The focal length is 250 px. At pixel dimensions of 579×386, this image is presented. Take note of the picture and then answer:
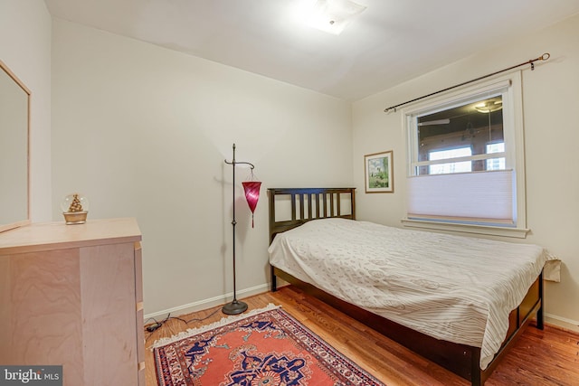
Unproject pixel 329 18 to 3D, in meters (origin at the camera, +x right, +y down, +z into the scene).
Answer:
(0.31, -1.33, 1.90)

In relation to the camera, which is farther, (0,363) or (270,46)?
(270,46)

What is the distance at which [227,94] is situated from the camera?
273cm

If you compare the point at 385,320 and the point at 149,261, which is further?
the point at 149,261

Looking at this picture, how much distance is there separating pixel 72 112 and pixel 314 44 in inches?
84.2

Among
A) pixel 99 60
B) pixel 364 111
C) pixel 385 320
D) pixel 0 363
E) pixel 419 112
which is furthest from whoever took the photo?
pixel 364 111

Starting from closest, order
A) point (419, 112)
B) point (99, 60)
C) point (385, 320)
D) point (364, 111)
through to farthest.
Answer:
1. point (385, 320)
2. point (99, 60)
3. point (419, 112)
4. point (364, 111)

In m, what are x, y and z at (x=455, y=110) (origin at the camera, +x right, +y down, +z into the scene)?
(1.90, -0.94, 2.84)

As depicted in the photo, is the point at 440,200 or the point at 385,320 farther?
the point at 440,200

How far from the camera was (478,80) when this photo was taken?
2539mm

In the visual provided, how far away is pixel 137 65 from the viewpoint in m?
2.26

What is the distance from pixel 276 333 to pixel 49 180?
2.12m

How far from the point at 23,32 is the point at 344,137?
3.35 meters

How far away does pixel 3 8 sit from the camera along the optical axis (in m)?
1.20

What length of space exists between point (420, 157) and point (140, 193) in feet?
10.4

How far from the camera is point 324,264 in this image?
84.2 inches

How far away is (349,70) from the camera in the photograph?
2857 millimetres

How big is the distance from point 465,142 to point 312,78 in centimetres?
189

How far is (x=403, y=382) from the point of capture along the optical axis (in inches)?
59.3

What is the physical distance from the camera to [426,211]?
2.98 metres

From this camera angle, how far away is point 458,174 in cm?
270

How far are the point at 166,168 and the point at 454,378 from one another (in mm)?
2723

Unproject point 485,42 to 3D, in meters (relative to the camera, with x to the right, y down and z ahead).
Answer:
(1.85, -1.43, 2.35)
